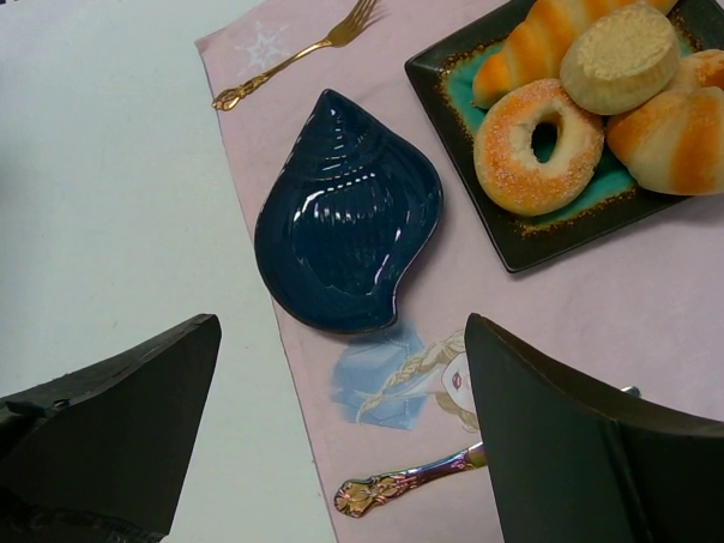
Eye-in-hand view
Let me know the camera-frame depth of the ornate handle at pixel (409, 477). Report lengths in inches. I'd say 13.4in.
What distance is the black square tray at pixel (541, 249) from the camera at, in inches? It's roughly 13.0in from the lens.
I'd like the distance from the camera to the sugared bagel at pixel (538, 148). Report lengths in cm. About 34.4cm.
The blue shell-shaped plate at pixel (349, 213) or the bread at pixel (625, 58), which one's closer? Should be the bread.
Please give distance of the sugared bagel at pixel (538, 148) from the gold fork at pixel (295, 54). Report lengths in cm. About 26.8cm.
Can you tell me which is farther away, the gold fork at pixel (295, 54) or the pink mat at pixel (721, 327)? Probably the gold fork.
